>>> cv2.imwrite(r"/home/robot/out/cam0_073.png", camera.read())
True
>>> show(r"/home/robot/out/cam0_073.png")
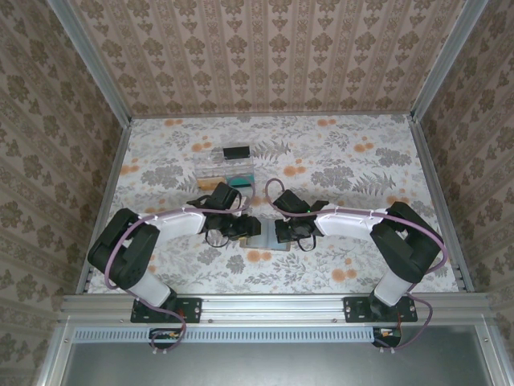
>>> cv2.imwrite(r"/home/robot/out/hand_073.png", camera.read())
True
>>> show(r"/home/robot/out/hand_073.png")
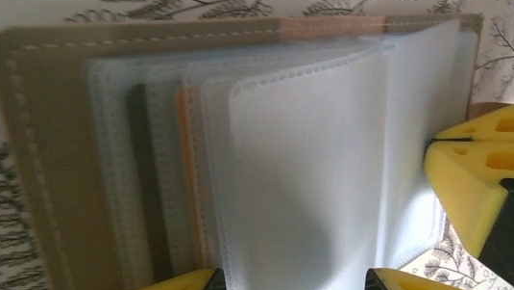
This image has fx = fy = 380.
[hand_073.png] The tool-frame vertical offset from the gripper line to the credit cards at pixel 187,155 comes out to 1.4 inches up.
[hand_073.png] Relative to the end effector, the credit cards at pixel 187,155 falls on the left.
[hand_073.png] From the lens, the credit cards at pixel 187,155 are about 3.2 inches away.
